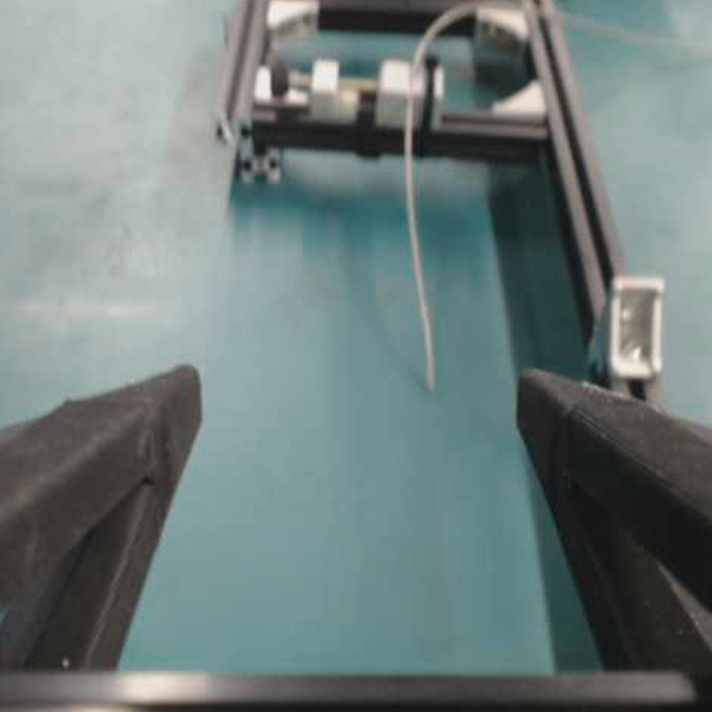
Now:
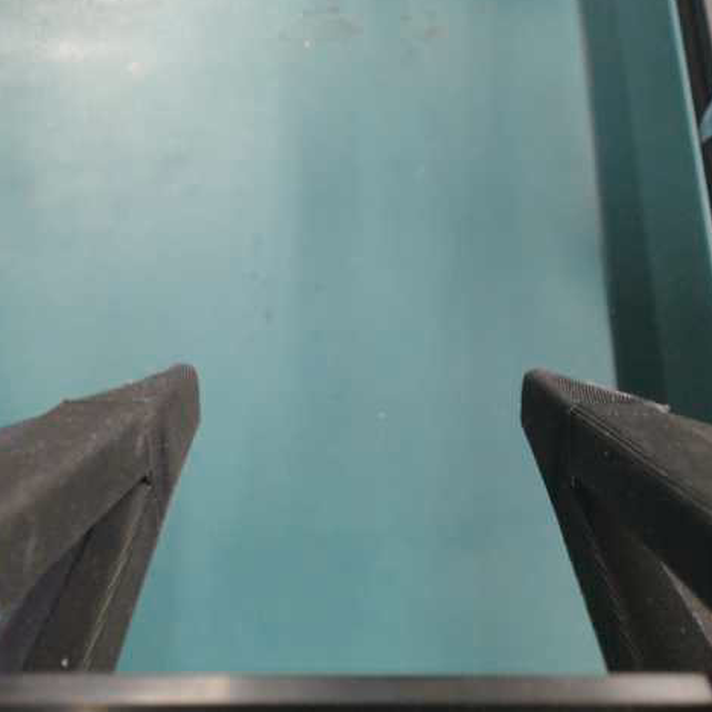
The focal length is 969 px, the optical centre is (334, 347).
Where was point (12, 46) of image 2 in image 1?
[78, 308]
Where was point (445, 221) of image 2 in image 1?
[403, 427]
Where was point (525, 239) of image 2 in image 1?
[464, 440]
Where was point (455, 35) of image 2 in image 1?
[408, 299]
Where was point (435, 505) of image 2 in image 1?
[400, 633]
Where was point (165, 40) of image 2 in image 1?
[192, 303]
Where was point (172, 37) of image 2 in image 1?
[197, 301]
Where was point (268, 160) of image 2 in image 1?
[269, 386]
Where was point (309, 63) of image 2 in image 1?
[299, 318]
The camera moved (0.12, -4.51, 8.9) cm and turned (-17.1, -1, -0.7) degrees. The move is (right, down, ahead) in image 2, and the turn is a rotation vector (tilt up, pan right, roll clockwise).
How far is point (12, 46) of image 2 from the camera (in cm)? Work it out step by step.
Match in image 1: (78, 308)
Lens distortion: small
Corrected for the turn = (78, 308) rotated by (17.1, 1, 0.7) degrees = (84, 3)
Shift in x = 84 - 12 = 72 px
Pixels from centre = 84 - 334 = -250 px
Depth = (focal length * move right - pixels from centre * move ahead) / shift = (969 * 0.12 - (-250) * 8.9) / 72 = (116.28 - (-2225)) / 72 = 2341.28 / 72 = 32.5 cm
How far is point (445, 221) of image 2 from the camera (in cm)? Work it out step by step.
Match in image 1: (403, 427)
Lens distortion: small
Corrected for the turn = (403, 427) rotated by (17.1, 1, 0.7) degrees = (423, 135)
Shift in y = 135 - 221 = -86 px
Pixels from centre = 135 - 347 = -212 px
Depth = (focal length * move down - pixels from centre * move ahead) / shift = (969 * (-4.51) - (-212) * 8.9) / (-86) = (-4370.19 - (-1886.8)) / (-86) = -2483.39 / (-86) = 28.9 cm
